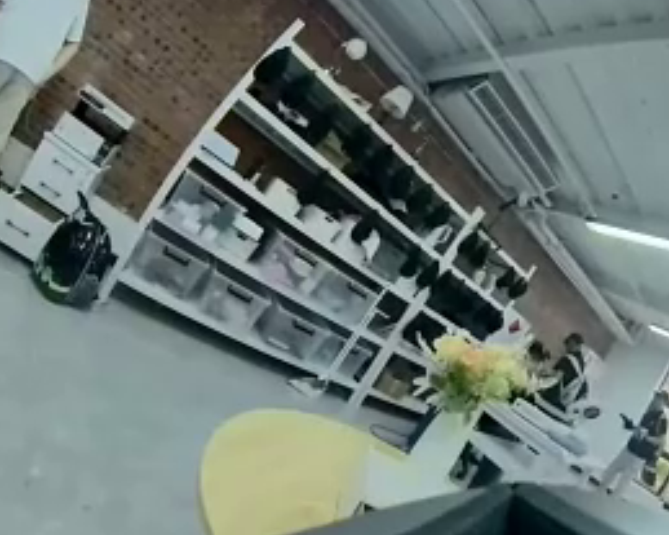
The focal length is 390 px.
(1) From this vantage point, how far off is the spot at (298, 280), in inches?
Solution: 108.4in
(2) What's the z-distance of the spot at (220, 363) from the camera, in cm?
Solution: 255.4cm
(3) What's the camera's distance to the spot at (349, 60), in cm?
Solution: 306.6cm
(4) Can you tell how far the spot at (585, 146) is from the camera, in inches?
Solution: 104.1in
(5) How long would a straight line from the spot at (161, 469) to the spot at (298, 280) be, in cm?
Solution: 152.8cm
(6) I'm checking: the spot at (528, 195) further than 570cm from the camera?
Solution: nope
